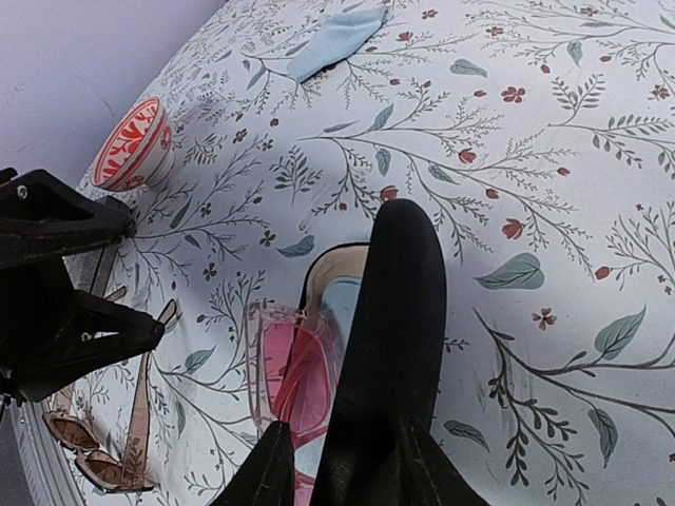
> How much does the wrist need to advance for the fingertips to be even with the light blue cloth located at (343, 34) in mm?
296 mm
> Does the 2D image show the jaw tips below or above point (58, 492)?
above
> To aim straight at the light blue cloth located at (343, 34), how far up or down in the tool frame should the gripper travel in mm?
146 mm up
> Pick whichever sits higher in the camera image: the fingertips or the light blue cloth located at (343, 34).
the light blue cloth located at (343, 34)
